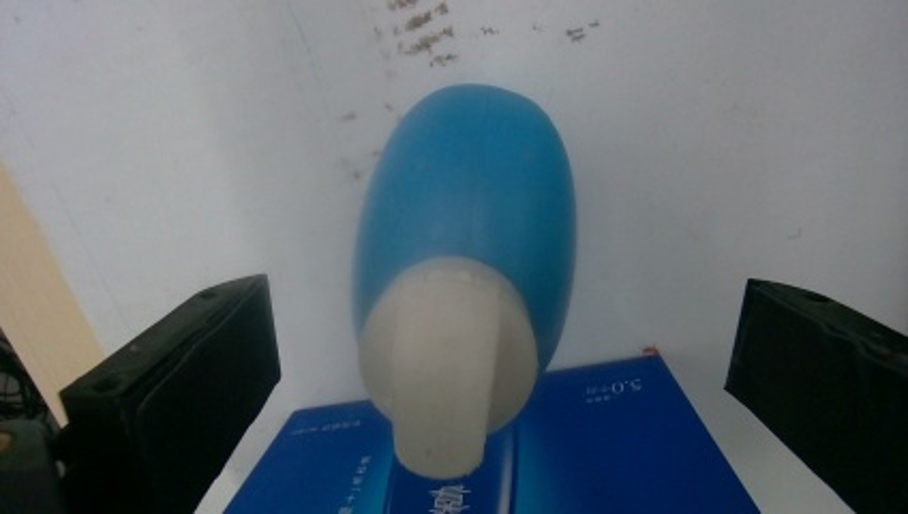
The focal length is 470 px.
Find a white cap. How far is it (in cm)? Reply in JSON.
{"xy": [448, 363], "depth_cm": 7.7}
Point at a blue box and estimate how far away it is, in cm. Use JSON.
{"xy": [607, 448], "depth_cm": 22.2}
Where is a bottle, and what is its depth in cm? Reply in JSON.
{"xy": [465, 240], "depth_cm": 9.3}
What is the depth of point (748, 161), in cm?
24.4
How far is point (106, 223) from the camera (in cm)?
28.6
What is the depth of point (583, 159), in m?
0.250
